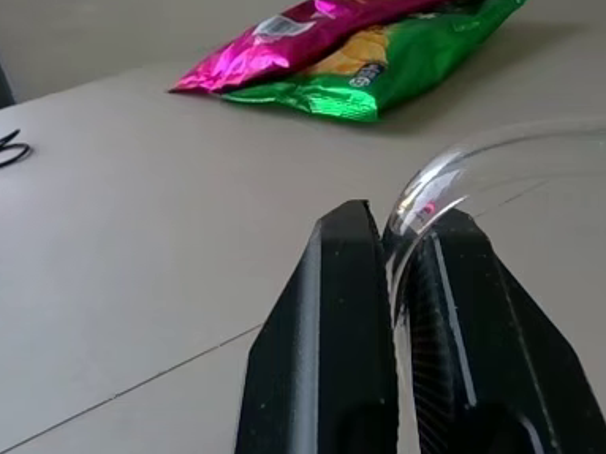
The nearer to the camera, of point column 339, row 217 and point column 413, row 37, is point column 339, row 217.
Between point column 385, row 144 and point column 174, row 416, the one lying at greater depth is point column 385, row 144.
The estimated distance from point column 95, row 177 to point column 174, row 416 is 21.0 centimetres.
The range from the camera to point column 404, row 78 is 35.0 centimetres.
The picture puts point column 95, row 177 at a depth of 35.5 centimetres.
Point column 337, row 155 sits 31.1 centimetres from the camera.
